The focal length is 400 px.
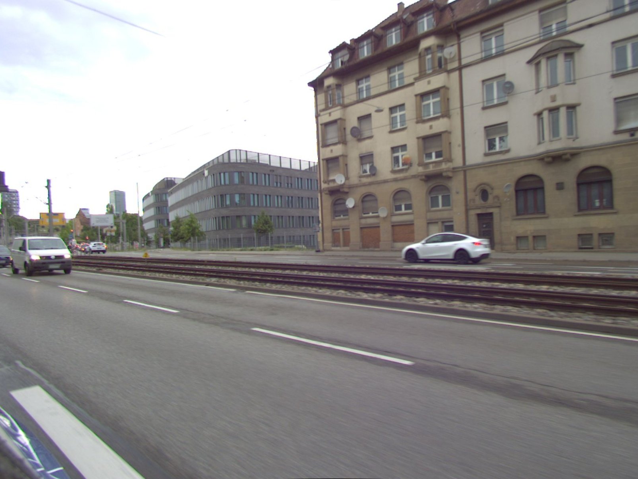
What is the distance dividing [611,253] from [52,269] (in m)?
30.5

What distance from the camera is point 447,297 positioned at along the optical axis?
909 cm

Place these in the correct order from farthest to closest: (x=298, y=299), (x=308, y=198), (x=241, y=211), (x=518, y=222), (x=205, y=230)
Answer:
(x=308, y=198) → (x=205, y=230) → (x=241, y=211) → (x=518, y=222) → (x=298, y=299)

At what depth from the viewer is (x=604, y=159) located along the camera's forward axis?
22.4 metres

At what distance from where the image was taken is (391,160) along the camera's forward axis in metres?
32.6

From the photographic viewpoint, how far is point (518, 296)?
8963 mm

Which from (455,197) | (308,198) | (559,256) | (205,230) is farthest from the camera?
(308,198)

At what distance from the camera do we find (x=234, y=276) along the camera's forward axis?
1678 centimetres

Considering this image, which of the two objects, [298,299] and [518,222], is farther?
[518,222]

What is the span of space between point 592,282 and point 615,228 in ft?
52.0

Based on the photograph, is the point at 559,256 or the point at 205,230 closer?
the point at 559,256

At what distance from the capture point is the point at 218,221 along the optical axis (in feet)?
226

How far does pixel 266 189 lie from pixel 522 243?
51597mm

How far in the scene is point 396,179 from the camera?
32.1 meters

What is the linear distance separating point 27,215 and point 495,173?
8786 centimetres

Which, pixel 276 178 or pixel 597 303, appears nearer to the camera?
pixel 597 303

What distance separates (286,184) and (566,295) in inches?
2702

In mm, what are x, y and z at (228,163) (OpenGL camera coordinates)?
(-16168, 13267, -71894)

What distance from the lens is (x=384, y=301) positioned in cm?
896

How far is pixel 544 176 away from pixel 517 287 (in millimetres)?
17751

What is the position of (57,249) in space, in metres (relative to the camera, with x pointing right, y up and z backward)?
(-14.42, -0.55, -22.68)

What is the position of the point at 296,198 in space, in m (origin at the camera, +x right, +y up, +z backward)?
(-4.25, 7.74, -76.66)

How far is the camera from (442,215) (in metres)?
29.5
